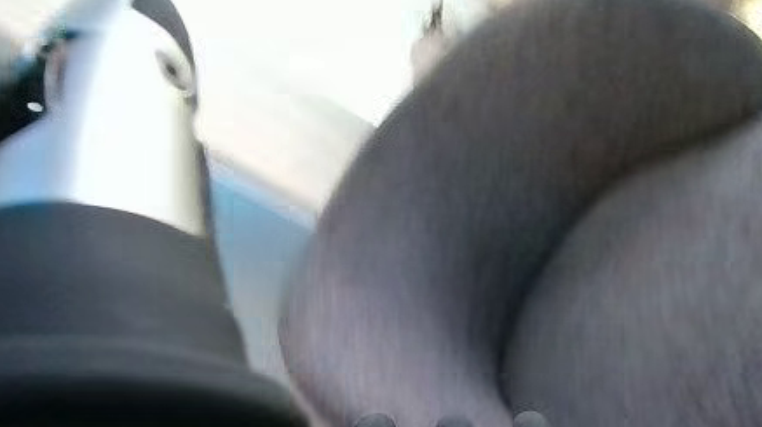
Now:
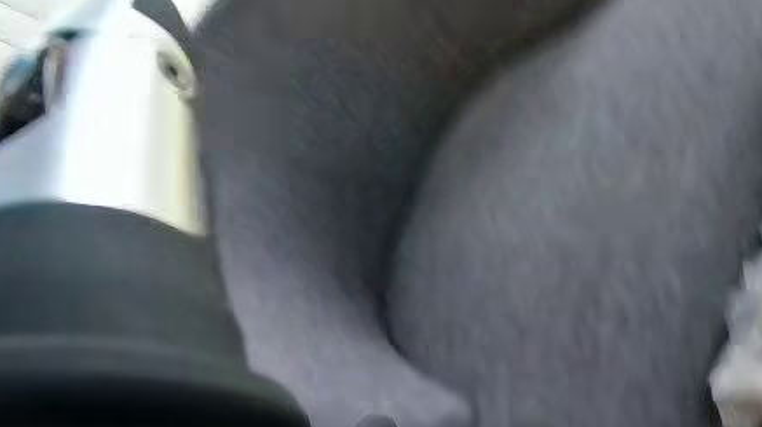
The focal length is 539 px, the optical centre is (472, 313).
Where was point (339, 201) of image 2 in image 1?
[479, 263]
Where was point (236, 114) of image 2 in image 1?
[409, 185]
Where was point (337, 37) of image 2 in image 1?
[501, 128]
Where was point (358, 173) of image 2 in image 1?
[499, 241]
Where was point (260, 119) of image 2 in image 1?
[427, 190]
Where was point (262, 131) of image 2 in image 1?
[427, 200]
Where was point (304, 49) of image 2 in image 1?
[472, 136]
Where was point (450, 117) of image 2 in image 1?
[590, 200]
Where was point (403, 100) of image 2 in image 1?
[549, 182]
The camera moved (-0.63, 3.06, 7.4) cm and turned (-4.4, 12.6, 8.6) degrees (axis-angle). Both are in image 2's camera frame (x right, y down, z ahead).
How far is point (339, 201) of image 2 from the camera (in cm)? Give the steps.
Same point in image 1: (479, 263)
Lens distortion: small
Without the rotation = (479, 263) rotated by (4.4, -12.6, -8.6) degrees = (348, 228)
Parallax in y = 228 - 201 = 27 px
Pixels from centre = 228 - 313 = -85 px
Depth = (focal length * move down - pixels from centre * move ahead) / parallax = (539 * 3.06 - (-85) * 7.4) / 27 = (1649.34 - (-629)) / 27 = 2278.34 / 27 = 84.4 cm
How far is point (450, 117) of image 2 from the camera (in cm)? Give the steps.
Same point in image 1: (590, 200)
Lens distortion: small
Without the rotation = (590, 200) rotated by (4.4, -12.6, -8.6) degrees = (450, 151)
Parallax in y = 151 - 117 = 34 px
Pixels from centre = 151 - 313 = -162 px
Depth = (focal length * move down - pixels from centre * move ahead) / parallax = (539 * 3.06 - (-162) * 7.4) / 34 = (1649.34 - (-1198.8)) / 34 = 2848.14 / 34 = 83.8 cm
